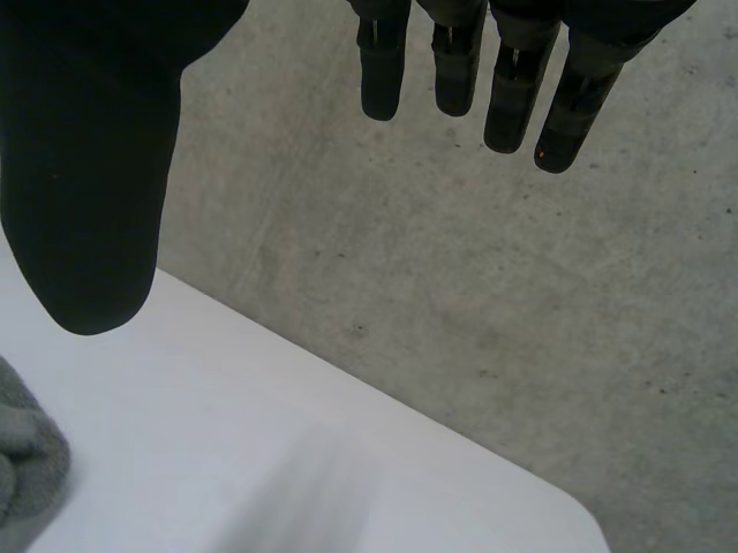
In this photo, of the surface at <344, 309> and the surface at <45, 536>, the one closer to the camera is the surface at <45, 536>.
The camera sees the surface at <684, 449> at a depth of 0.65 m.
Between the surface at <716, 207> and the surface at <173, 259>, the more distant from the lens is the surface at <173, 259>.
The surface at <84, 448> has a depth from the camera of 0.38 m.
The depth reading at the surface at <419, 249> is 0.68 m.
